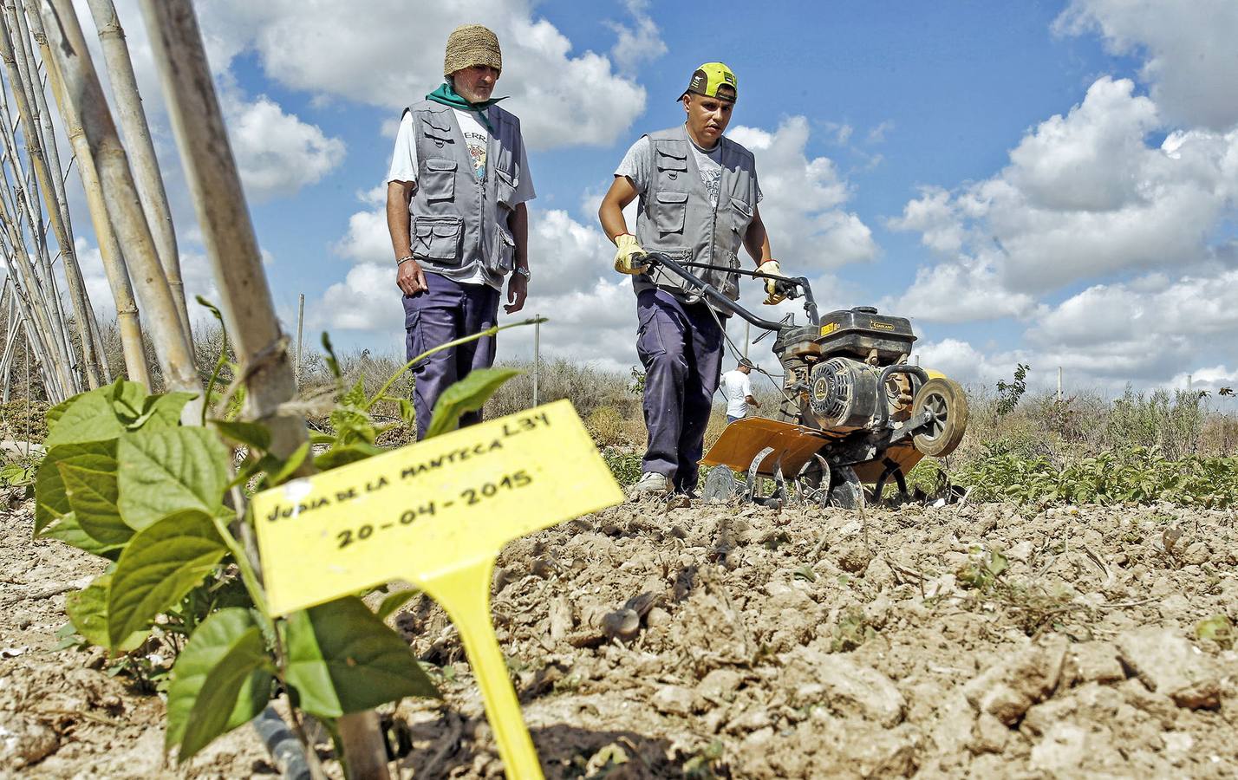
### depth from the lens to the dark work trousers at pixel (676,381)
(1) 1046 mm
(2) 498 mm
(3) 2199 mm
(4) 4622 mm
(4)

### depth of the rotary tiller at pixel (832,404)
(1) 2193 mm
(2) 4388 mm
(2)

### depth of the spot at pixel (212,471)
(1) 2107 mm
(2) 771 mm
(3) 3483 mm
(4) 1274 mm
(1)

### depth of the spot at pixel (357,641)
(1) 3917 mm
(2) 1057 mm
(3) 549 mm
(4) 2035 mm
(4)

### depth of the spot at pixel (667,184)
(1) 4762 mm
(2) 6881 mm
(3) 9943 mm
(1)

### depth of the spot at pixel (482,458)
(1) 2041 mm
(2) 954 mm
(1)

